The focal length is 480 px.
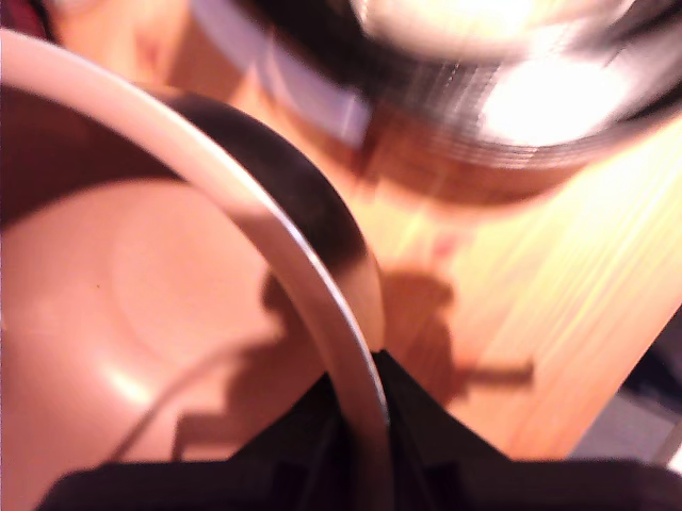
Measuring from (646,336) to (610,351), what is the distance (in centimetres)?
2.6

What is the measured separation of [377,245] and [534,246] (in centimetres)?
11.6

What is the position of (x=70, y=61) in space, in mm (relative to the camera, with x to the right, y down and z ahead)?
(-44, -31, 78)

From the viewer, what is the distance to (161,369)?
0.178m

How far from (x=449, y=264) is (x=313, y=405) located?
0.285 m

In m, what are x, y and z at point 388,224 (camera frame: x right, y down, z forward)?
(0.034, -0.023, 0.379)

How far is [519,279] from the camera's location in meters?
0.360

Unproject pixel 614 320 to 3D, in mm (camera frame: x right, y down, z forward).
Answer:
(192, 48, 346)

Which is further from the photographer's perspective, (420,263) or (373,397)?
(420,263)

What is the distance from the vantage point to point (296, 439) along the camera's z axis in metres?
0.087

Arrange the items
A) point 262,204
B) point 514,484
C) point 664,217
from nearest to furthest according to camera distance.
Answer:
1. point 514,484
2. point 262,204
3. point 664,217

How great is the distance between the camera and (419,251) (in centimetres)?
37.5

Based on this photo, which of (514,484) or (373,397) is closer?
(514,484)

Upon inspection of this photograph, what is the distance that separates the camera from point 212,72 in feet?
1.328

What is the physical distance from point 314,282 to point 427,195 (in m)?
0.296

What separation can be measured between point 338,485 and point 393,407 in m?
0.019

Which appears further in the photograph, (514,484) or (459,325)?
(459,325)

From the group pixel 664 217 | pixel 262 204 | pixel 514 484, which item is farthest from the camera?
pixel 664 217

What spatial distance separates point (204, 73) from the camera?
0.407m

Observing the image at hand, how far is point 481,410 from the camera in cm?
37.6

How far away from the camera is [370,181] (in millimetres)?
379

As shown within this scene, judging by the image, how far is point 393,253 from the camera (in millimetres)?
380
